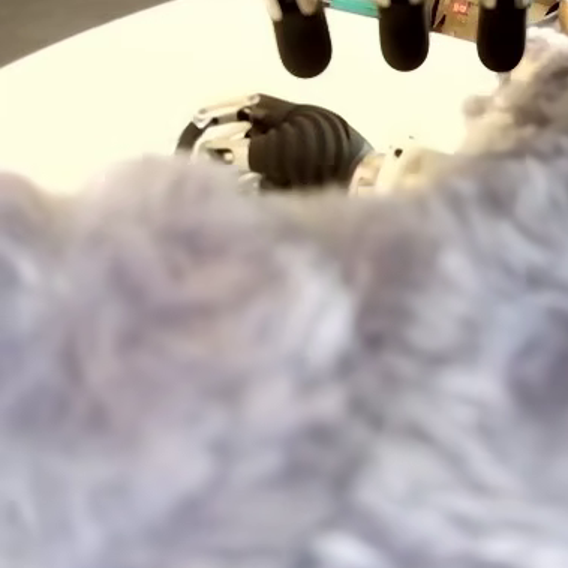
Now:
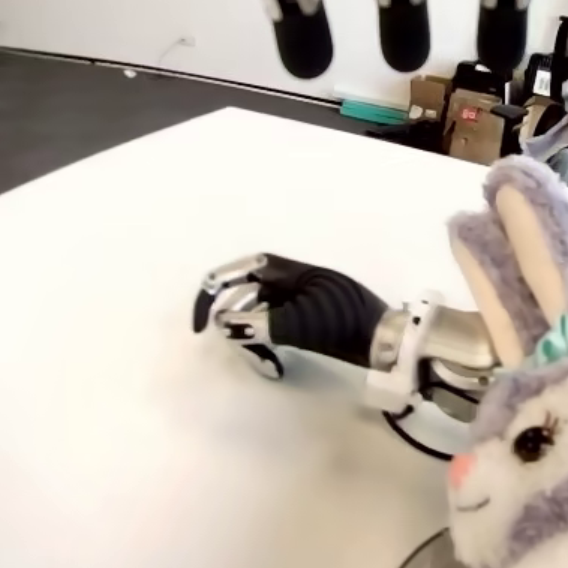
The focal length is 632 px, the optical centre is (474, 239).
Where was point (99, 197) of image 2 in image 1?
[81, 72]
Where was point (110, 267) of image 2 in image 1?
[86, 134]
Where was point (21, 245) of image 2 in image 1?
[0, 122]
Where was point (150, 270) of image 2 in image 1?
[127, 135]
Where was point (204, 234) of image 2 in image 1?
[184, 100]
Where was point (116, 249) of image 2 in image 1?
[94, 118]
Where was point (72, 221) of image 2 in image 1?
[52, 96]
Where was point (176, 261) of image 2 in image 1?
[153, 125]
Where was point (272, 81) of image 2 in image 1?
out of view
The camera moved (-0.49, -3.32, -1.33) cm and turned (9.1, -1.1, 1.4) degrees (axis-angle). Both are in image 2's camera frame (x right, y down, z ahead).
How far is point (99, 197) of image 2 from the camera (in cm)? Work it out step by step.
Same point in image 1: (81, 72)
Lens distortion: too large to triangulate
Estimated depth ≈ 56.7 cm
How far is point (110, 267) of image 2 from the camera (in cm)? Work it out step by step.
Same point in image 1: (86, 134)
Lens distortion: too large to triangulate
Estimated depth ≈ 45.6 cm
